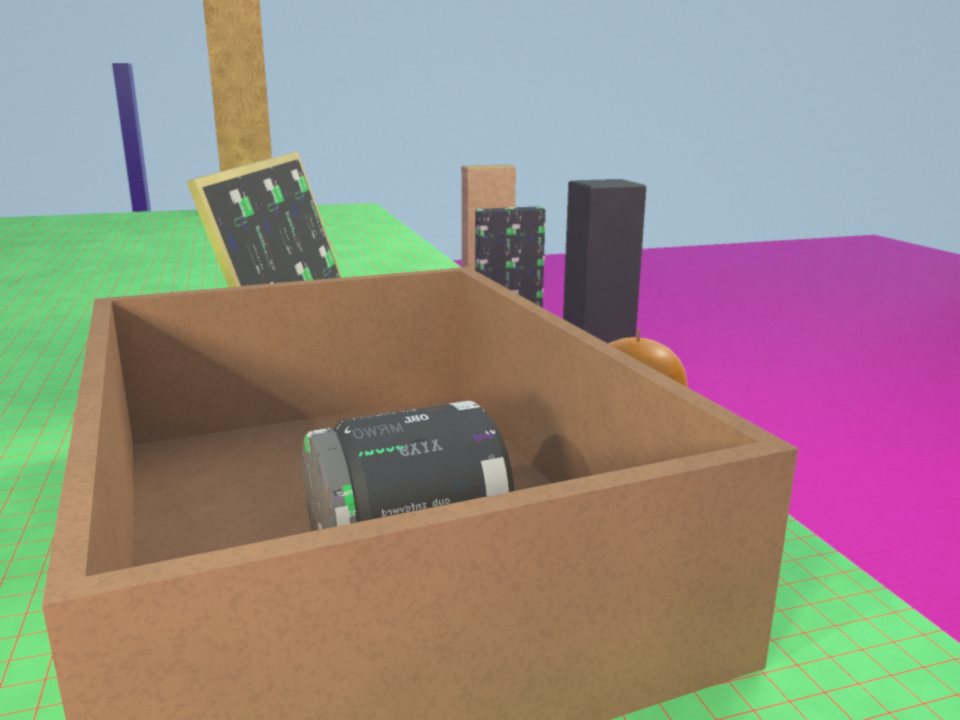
> Please report the distance between the lens and the spot at <313, 429>. Answer in cm. Just the number.
65.7
> depth from camera for the spot at <698, 264>
Answer in cm. Just the number.
500.8
> depth of the jar at <403, 463>
Answer in cm. Just the number.
42.0
